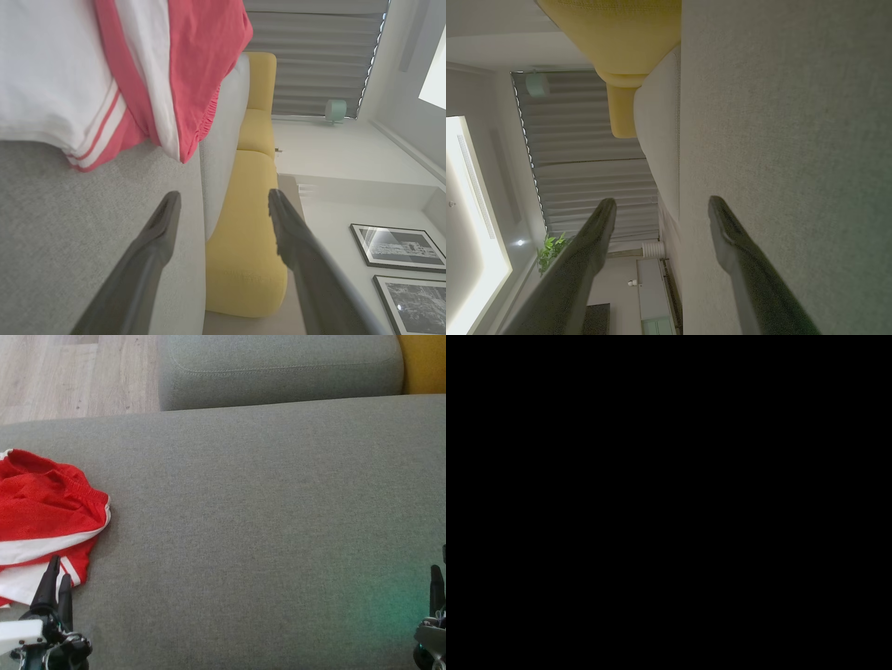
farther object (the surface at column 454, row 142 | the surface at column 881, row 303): The surface at column 454, row 142
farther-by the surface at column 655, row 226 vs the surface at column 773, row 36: 4.17 meters
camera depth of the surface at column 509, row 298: 2.90 meters
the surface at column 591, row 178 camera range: 3.88 meters
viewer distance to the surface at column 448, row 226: 2.14 meters
